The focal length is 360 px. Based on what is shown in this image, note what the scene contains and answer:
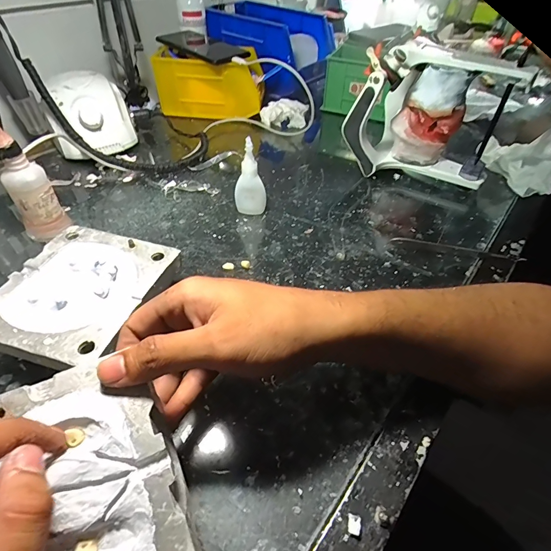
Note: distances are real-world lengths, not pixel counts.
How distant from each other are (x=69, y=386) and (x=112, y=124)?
1.357 feet

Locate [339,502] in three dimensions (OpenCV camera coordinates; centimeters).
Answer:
(4.1, 14.4, 22.2)

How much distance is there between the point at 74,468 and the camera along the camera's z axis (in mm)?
171

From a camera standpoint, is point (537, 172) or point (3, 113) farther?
point (3, 113)

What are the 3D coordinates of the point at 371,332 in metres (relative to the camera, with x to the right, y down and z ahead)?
(0.058, 0.035, 0.214)

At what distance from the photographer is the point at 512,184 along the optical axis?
0.469m

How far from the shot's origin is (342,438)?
248mm

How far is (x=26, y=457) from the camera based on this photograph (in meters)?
0.150

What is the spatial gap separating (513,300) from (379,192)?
0.271 metres

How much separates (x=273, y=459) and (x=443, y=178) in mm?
413

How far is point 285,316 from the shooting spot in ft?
0.648

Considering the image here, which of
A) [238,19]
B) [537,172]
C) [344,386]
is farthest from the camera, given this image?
[238,19]

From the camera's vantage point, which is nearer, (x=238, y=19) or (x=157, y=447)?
(x=157, y=447)

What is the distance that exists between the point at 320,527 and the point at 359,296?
0.466 ft

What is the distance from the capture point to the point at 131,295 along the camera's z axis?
0.282 metres

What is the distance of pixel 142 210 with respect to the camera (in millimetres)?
435

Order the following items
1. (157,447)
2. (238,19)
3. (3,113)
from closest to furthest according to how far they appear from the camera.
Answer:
(157,447) < (3,113) < (238,19)

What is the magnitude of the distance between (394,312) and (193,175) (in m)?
0.366

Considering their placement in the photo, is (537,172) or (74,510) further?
(537,172)

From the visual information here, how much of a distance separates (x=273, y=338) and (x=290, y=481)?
0.349ft

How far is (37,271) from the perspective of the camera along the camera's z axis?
0.985ft

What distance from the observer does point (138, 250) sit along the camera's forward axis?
0.317 meters

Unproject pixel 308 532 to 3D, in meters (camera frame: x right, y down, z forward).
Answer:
(0.020, 0.154, 0.210)
